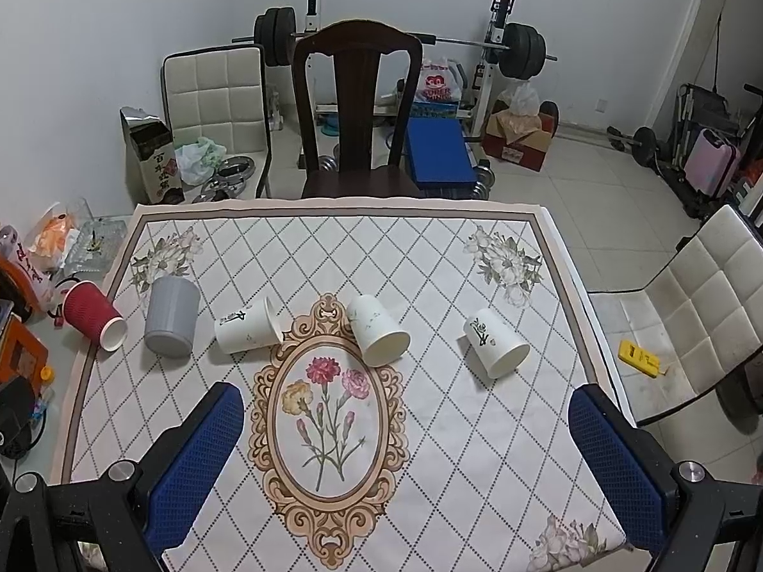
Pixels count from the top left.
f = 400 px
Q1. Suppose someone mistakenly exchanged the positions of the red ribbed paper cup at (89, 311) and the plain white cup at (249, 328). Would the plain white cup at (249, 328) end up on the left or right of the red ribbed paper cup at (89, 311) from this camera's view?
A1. Left

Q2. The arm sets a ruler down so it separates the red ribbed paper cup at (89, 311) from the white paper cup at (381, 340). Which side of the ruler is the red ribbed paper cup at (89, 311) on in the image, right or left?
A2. Left

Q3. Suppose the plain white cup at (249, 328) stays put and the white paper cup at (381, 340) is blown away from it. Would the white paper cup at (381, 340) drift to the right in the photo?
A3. Yes

